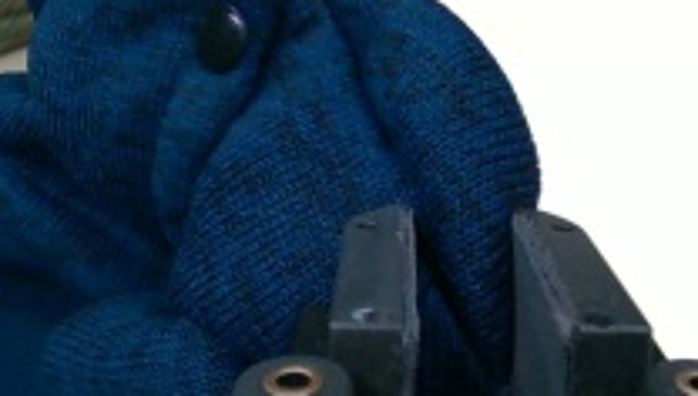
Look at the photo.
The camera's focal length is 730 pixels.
1. Give me the range from the camera to the spot at (307,25). Report lengths in centimetres. Say it as you would aloud.
twelve centimetres
2. Looking at this photo, what's the depth of the spot at (354,213)? Report lengths in centimetres. Say it as you would aloud.
ten centimetres
3. Taking depth into account, what's the distance between the spot at (1,58) and the spot at (622,360)? Report lengths in centimetres. Say it as you would aloud.
thirty-three centimetres
4. quick check: the spot at (1,58) or the spot at (622,360) closer to cam?
the spot at (622,360)
5. camera to the spot at (669,172) distance pls
Report lengths in centimetres. Say it as you would aloud.
twenty-seven centimetres
6. distance camera the spot at (686,293)
Report lengths in centimetres. Say it as you would aloud.
twenty-four centimetres
